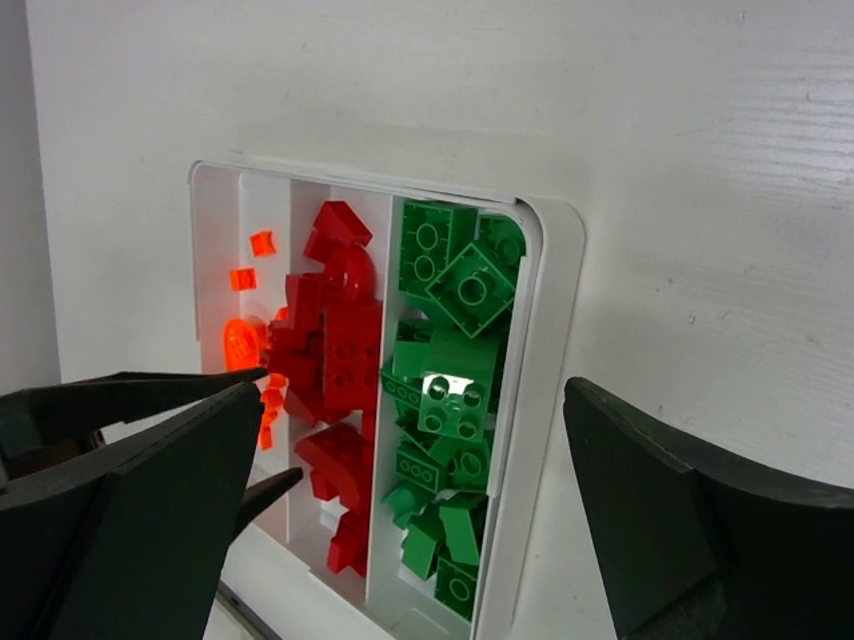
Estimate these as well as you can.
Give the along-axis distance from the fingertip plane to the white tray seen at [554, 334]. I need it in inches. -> ~3.0 inches.
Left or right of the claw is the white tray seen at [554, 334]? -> Right.
